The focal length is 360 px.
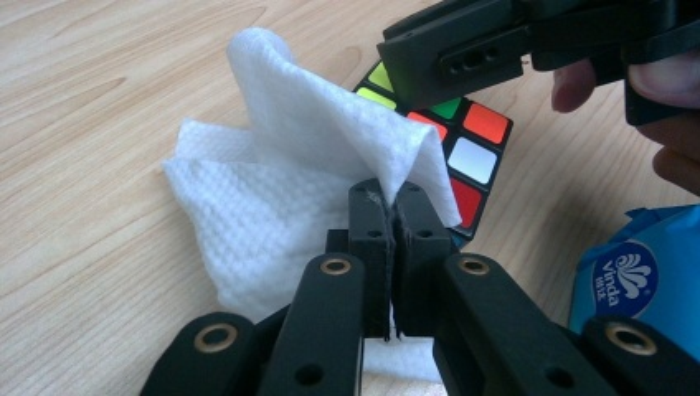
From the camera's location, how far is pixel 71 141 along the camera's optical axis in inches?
6.23

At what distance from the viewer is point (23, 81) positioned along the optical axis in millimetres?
169

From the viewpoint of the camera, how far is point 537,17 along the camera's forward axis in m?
0.093

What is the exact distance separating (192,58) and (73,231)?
0.108m

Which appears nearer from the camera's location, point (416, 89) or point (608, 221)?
point (416, 89)

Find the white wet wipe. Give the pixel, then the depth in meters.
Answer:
(279,190), 0.109 meters

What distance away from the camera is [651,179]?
0.211 metres

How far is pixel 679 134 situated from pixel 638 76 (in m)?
0.051

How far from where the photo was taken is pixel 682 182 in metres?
0.138

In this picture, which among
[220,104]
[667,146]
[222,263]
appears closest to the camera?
[222,263]

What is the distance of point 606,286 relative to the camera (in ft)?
0.436

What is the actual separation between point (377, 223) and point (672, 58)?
0.282 feet

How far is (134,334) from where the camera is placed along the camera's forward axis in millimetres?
125

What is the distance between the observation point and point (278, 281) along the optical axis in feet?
0.347

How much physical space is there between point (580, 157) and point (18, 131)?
0.285 metres

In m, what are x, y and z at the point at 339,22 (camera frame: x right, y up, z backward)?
(-0.007, 0.115, -0.232)

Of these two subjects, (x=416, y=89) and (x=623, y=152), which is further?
(x=623, y=152)

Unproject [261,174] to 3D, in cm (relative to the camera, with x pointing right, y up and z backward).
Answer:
(-2.8, 0.8, -11.4)
